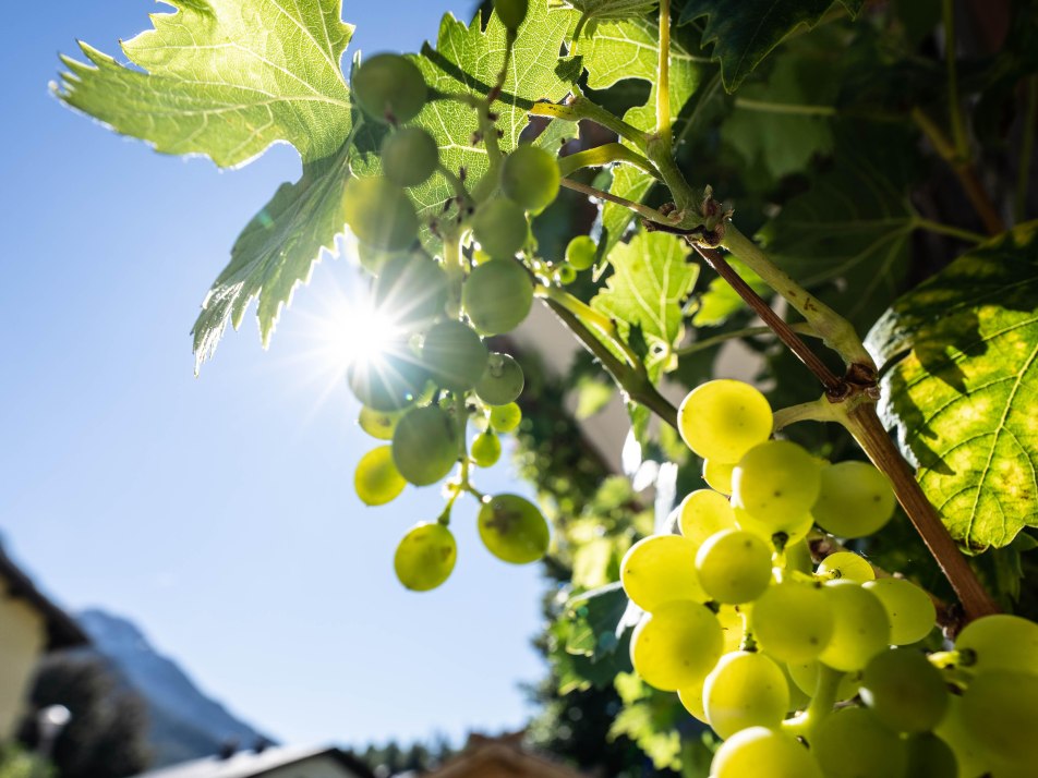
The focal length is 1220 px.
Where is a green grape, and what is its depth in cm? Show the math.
Pixel: (676, 645)
Endpoints: (641, 676), (712, 614)
Apparent size = √((712 - 641)² + (676 - 614)²) = 94 px
Physical size ≈ 1.6 cm
Depth = focal length × physical size / apparent size = 1220 × 1.6 / 94 = 20.8 cm
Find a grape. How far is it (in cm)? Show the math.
Pixel: (724, 420)
Endpoints: (678, 423), (771, 416)
Apparent size = √((771 - 678)² + (423 - 416)²) = 93 px
Physical size ≈ 1.7 cm
Depth = focal length × physical size / apparent size = 1220 × 1.7 / 93 = 22.3 cm
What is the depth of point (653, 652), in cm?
20.4
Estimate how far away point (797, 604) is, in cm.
19.8
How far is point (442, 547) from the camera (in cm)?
22.5
